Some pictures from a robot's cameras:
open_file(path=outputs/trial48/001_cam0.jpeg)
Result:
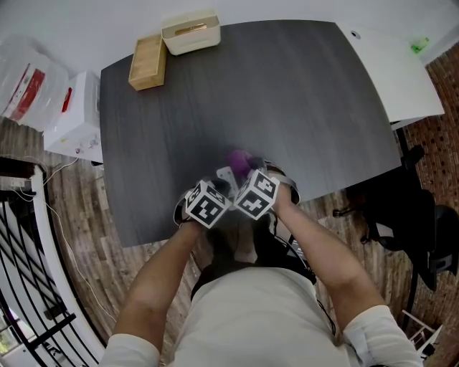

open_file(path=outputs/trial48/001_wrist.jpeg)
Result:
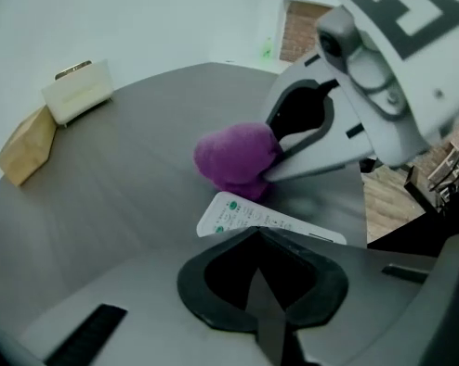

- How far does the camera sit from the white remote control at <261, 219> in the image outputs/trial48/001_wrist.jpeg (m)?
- 0.117 m
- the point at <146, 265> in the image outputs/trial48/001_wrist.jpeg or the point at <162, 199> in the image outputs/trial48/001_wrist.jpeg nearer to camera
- The point at <146, 265> in the image outputs/trial48/001_wrist.jpeg
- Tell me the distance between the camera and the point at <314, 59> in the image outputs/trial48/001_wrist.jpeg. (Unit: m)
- 0.080 m
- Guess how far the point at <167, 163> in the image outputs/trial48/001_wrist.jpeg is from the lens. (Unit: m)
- 0.189 m
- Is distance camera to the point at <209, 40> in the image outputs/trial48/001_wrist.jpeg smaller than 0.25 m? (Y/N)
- N
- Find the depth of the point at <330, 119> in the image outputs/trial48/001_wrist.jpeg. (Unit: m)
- 0.082 m
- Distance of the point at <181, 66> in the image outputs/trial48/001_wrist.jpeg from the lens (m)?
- 0.577 m
